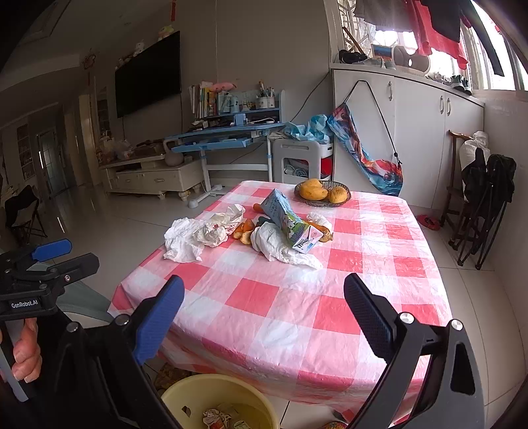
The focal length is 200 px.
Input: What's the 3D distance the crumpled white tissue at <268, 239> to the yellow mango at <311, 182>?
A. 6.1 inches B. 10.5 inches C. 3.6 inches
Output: B
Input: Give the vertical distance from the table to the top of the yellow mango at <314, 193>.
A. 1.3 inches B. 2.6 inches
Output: A
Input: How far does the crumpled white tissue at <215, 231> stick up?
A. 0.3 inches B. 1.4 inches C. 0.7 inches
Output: B
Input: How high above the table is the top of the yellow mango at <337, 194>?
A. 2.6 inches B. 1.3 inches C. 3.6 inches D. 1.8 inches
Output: B
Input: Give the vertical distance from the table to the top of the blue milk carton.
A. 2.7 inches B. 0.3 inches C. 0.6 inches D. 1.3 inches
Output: A
